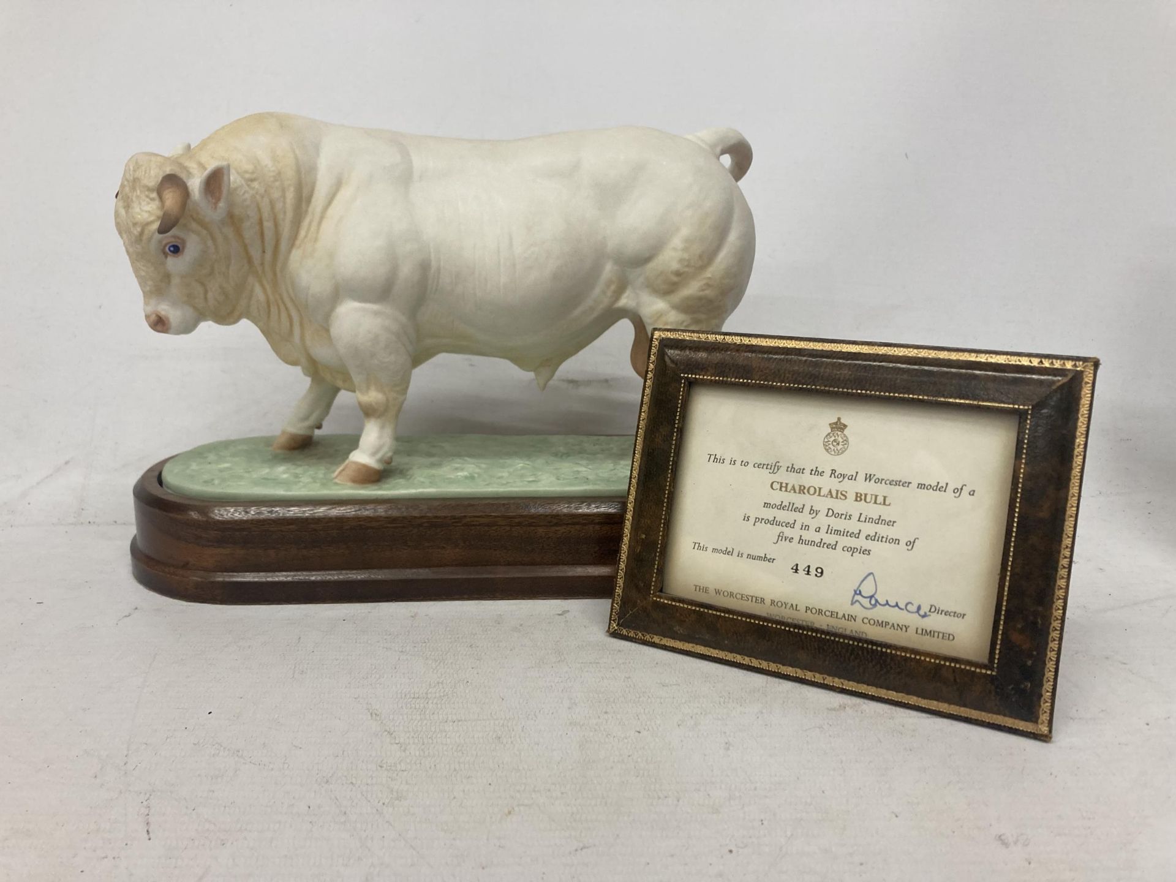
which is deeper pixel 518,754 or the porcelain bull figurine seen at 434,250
porcelain bull figurine seen at 434,250

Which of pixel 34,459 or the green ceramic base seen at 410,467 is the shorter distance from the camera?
green ceramic base seen at 410,467

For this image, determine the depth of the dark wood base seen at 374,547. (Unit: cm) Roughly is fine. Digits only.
43

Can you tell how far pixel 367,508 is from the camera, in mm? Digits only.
431

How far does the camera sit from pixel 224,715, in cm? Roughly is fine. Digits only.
36

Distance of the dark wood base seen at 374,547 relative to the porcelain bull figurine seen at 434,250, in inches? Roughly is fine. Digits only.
5

